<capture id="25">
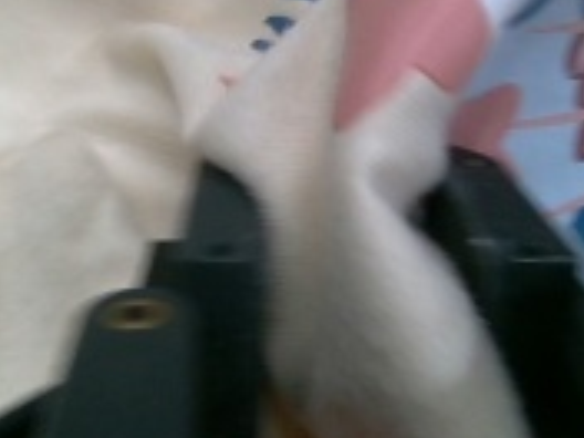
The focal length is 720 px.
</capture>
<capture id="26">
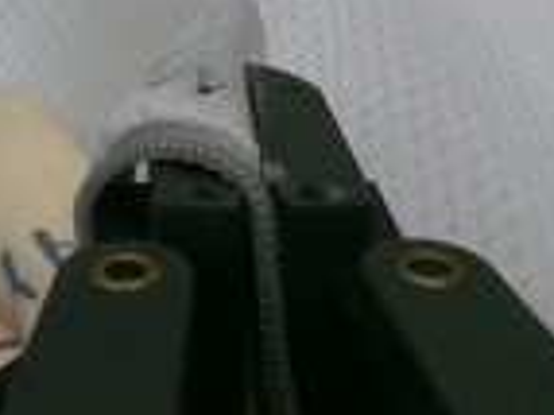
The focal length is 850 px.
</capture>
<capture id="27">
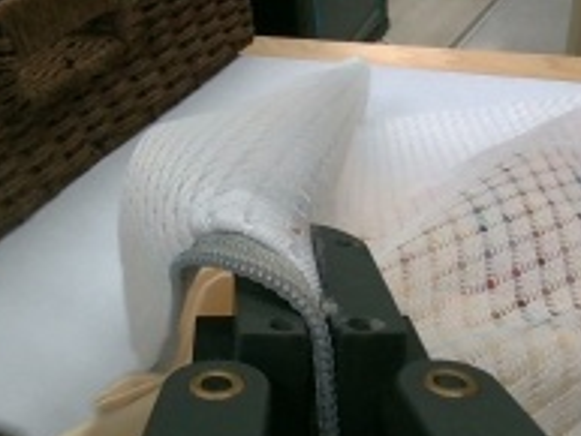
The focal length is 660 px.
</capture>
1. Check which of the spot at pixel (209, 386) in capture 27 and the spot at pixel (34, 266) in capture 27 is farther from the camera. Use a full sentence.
Of the spot at pixel (209, 386) in capture 27 and the spot at pixel (34, 266) in capture 27, the one with the larger depth is the spot at pixel (34, 266) in capture 27.
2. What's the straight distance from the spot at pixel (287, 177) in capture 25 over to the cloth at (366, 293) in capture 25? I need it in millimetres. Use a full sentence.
The straight-line distance between the spot at pixel (287, 177) in capture 25 and the cloth at (366, 293) in capture 25 is 20 millimeters.
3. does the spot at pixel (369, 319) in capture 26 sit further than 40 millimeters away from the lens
yes
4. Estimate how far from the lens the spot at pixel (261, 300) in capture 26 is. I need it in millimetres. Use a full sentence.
The camera's distance to the spot at pixel (261, 300) in capture 26 comes out to 83 millimeters.
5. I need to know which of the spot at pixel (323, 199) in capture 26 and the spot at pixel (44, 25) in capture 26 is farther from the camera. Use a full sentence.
Comparing the spot at pixel (323, 199) in capture 26 with the spot at pixel (44, 25) in capture 26, the object at greater depth is the spot at pixel (44, 25) in capture 26.
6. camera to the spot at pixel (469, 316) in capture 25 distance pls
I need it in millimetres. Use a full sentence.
The picture puts the spot at pixel (469, 316) in capture 25 at a depth of 81 millimeters.
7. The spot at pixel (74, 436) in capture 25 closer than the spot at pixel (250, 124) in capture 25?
yes
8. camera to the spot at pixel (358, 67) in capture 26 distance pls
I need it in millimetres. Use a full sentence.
The distance from the camera to the spot at pixel (358, 67) in capture 26 is 241 millimeters.
